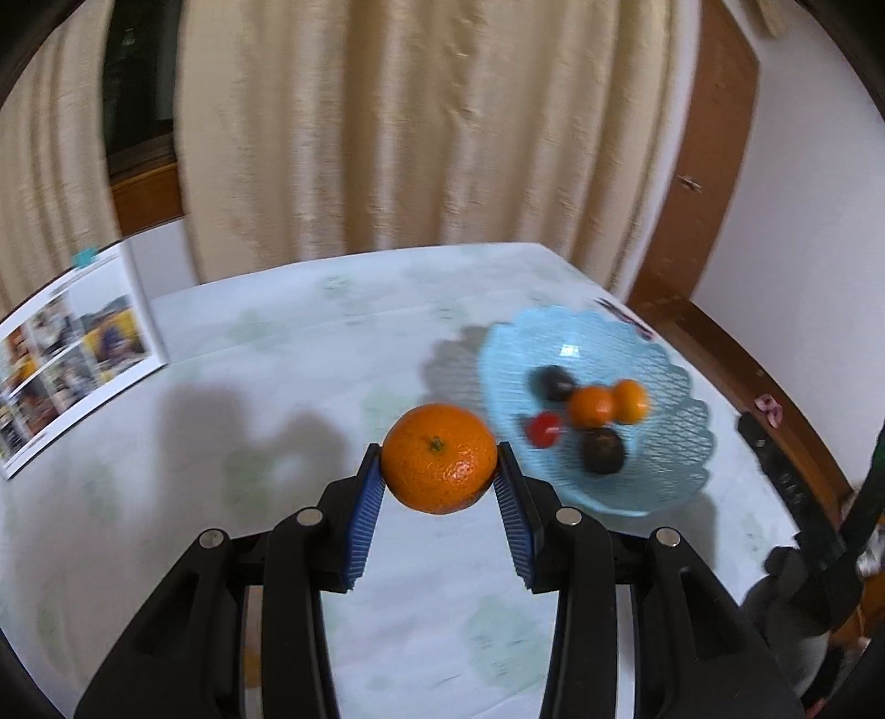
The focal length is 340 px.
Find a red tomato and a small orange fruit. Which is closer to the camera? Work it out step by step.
Red tomato: at (545, 428), depth ≈ 24.7 cm
Small orange fruit: at (437, 453), depth ≈ 10.5 cm
Compare the depths: 10.5 < 24.7
Answer: small orange fruit
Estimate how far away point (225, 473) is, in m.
0.211
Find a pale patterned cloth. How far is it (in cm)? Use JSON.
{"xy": [333, 128], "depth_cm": 50.2}
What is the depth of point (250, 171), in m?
0.457
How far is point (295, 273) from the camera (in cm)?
38.7
